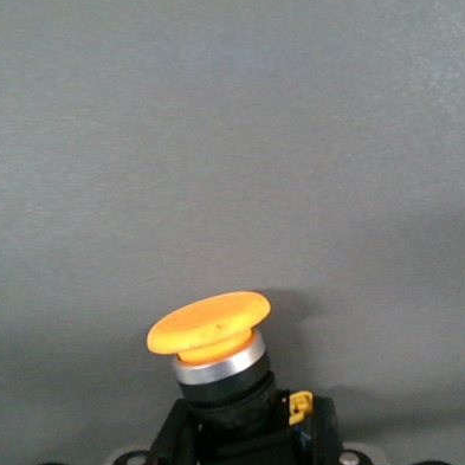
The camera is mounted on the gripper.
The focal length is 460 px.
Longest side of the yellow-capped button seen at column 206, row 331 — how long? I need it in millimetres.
39 millimetres
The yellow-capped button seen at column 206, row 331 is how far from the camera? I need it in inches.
5.5 inches
